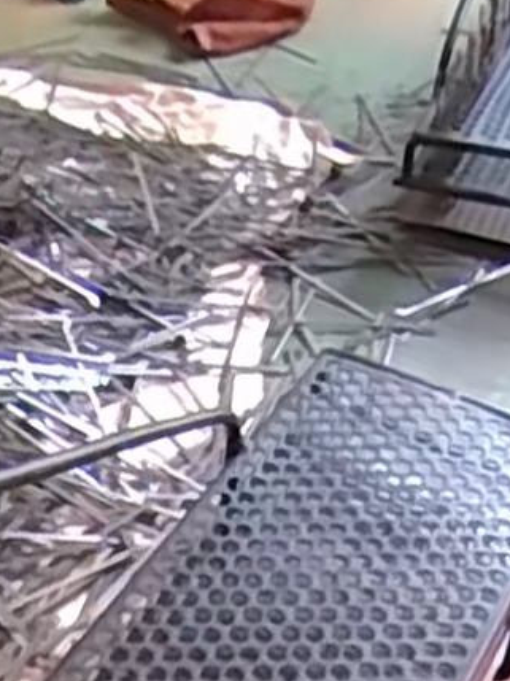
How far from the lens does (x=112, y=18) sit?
4.013 ft

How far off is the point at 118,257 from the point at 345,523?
367mm

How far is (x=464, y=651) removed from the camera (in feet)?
1.605

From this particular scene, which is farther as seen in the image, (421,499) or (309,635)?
(421,499)

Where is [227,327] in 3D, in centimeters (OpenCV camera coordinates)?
(-1.9, -0.8, 80.9)

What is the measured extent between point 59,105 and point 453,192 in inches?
14.88

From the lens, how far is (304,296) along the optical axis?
2.788 ft

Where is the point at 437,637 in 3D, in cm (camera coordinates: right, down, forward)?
(7.5, 12.3, 49.8)

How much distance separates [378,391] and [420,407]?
0.073ft

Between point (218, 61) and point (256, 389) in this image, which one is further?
point (218, 61)

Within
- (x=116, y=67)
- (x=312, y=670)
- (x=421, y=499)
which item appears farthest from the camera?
(x=116, y=67)

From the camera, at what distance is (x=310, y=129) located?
3.404 ft

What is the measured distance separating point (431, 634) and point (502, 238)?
46.6 cm

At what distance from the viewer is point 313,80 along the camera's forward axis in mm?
1148

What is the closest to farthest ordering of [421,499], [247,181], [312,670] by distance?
[312,670] < [421,499] < [247,181]

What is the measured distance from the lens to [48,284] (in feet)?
2.606

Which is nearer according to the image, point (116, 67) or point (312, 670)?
point (312, 670)

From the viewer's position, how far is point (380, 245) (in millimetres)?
908

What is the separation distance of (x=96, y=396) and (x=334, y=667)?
302mm

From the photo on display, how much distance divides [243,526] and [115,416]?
0.696 ft

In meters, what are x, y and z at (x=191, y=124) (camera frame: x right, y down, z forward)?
(-0.055, -0.186, 1.040)

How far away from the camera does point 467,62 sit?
0.927m

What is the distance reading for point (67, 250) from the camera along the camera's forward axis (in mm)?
845
